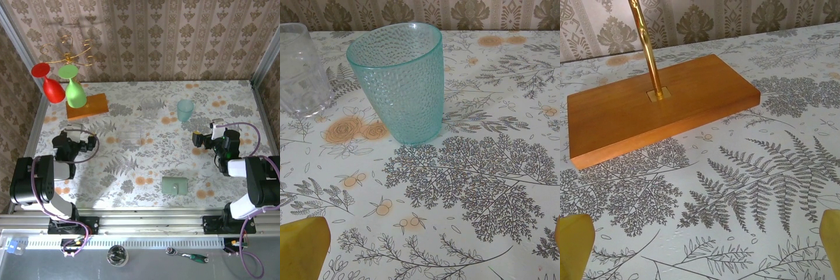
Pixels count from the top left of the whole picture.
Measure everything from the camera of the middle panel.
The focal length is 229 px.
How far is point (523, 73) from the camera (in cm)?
30.1
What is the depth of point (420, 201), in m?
0.192
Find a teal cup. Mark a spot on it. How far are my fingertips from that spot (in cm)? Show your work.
Where the fingertips would meet: at (442, 226), depth ≈ 9.3 cm
Teal cup: at (400, 82), depth ≈ 16.4 cm
Ahead = object depth − fingertip depth = 16.4 − 9.3 = 7.1 cm
Right of the fingertips ≈ -2.9 cm
Down from the fingertips ≈ -7.7 cm
Distance = √(ahead² + right² + down²) = √(7.1² + (-2.9)² + (-7.7)²) = 10.9 cm
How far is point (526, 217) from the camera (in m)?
0.173
